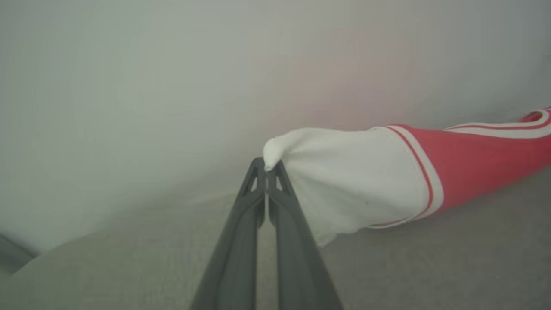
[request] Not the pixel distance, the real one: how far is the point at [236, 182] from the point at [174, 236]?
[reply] About 20.7 centimeters.
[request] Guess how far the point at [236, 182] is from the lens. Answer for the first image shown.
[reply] The point at [236, 182] sits about 44.9 centimeters away.
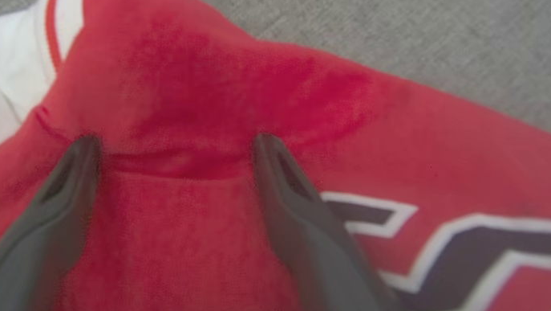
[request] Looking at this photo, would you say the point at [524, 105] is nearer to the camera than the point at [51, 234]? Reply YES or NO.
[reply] NO
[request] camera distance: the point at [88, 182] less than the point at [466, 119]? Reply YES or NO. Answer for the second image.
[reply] YES
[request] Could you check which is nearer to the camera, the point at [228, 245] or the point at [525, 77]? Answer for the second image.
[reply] The point at [228, 245] sits closer.
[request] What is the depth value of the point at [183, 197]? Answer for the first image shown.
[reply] Its depth is about 44.4 centimeters.
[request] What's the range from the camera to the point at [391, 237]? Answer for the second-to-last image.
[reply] Roughly 20.1 centimeters.
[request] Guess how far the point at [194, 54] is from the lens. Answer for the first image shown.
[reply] Around 31.4 centimeters.
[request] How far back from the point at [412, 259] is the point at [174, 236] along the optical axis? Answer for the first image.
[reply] 6.8 centimeters farther.
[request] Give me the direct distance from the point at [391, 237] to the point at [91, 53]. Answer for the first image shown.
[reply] Roughly 44.5 centimeters in a straight line.
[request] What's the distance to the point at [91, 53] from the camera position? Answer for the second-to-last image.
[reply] Roughly 28.9 centimeters.
